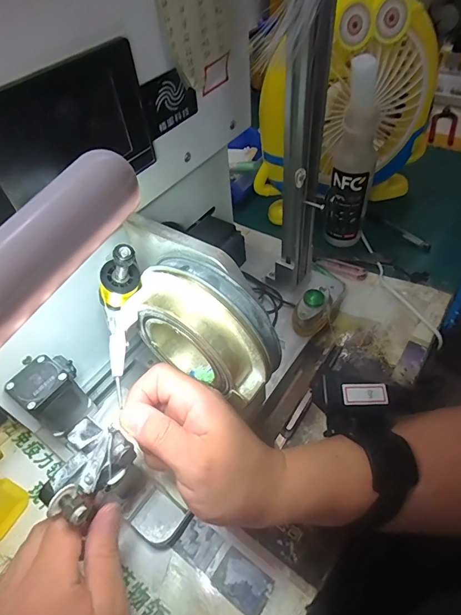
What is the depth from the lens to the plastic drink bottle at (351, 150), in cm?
46.3
